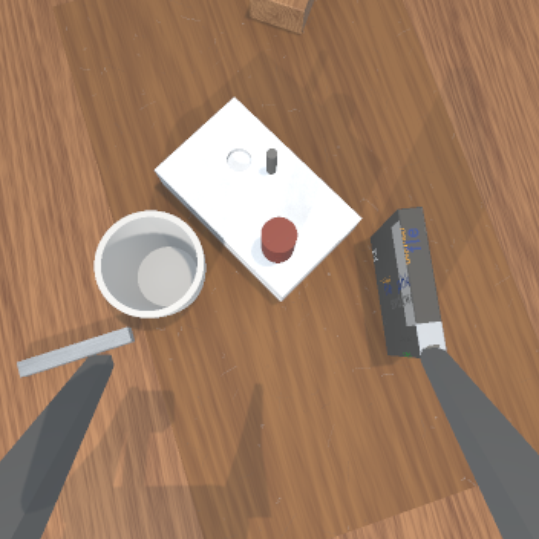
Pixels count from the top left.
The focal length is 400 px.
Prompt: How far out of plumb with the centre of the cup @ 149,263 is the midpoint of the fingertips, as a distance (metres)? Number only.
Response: 0.10

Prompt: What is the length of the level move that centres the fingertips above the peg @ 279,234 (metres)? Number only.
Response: 0.08

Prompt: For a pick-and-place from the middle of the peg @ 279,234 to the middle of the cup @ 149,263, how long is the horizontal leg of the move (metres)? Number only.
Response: 0.09

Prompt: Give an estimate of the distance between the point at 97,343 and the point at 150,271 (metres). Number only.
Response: 0.07

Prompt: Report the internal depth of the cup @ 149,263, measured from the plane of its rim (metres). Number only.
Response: 0.05

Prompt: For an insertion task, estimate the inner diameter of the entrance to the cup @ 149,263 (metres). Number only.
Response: 0.07

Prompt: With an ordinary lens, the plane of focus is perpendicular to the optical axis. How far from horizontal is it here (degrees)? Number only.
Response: 11

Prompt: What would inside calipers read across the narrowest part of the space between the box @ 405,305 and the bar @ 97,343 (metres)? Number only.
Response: 0.20

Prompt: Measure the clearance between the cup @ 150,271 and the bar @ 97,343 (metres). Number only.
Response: 0.02

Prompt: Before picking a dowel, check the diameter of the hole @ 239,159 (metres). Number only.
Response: 0.02

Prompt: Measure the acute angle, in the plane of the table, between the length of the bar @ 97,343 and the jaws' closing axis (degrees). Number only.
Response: 17

